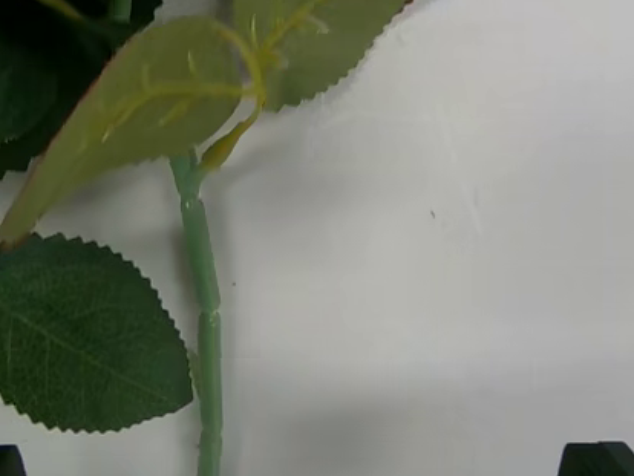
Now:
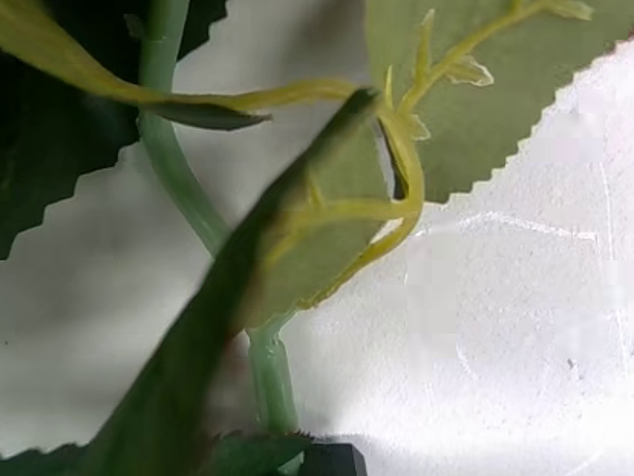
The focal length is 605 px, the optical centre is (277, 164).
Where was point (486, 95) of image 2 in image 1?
[327, 41]
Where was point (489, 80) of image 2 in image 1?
[324, 30]
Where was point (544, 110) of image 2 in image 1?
[369, 47]
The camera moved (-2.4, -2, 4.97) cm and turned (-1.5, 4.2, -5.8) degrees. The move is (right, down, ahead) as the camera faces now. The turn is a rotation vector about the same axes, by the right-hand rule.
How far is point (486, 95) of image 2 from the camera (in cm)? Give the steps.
In image 1: (327, 41)
Lens distortion: small
Without the rotation = (327, 41) rotated by (1.5, -4.2, 5.8) degrees = (296, 28)
Parallax in x = 296 − 486 = -190 px
Pixels from centre = 296 − 277 = 19 px
Depth = (focal length × move right − pixels from centre × move ahead) / parallax = (605 × (-2.4) − 19 × 4.97) / (-190) = (-1452 − 94.43) / (-190) = -1546.43 / (-190) = 8.1 cm
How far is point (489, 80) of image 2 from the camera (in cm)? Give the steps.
In image 1: (324, 30)
Lens distortion: small
Without the rotation = (324, 30) rotated by (1.5, -4.2, 5.8) degrees = (294, 17)
Parallax in x = 294 − 489 = -195 px
Pixels from centre = 294 − 277 = 17 px
Depth = (focal length × move right − pixels from centre × move ahead) / parallax = (605 × (-2.4) − 17 × 4.97) / (-195) = (-1452 − 84.49) / (-195) = -1536.49 / (-195) = 7.9 cm
